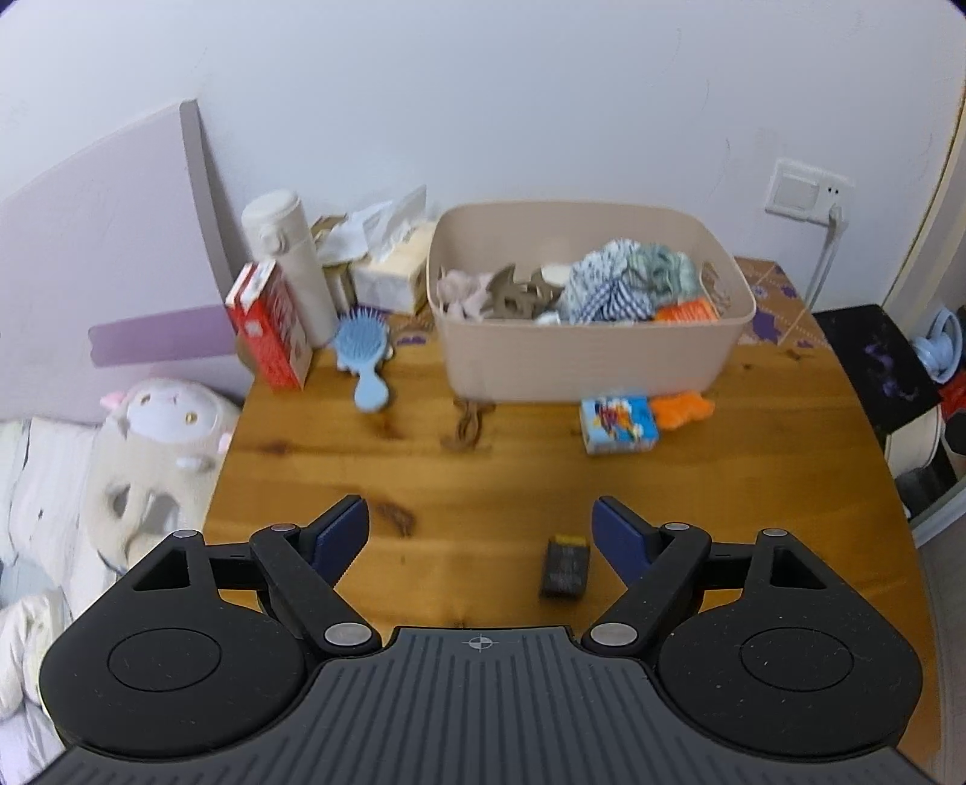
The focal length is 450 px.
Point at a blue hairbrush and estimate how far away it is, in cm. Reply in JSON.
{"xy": [360, 342], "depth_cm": 46.7}
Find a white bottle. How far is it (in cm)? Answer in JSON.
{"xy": [273, 221], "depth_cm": 36.8}
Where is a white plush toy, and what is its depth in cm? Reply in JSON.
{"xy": [162, 439], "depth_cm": 48.8}
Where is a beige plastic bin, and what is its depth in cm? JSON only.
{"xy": [494, 358], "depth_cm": 37.1}
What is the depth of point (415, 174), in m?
0.535
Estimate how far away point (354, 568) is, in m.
0.342
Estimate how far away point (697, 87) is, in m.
0.413
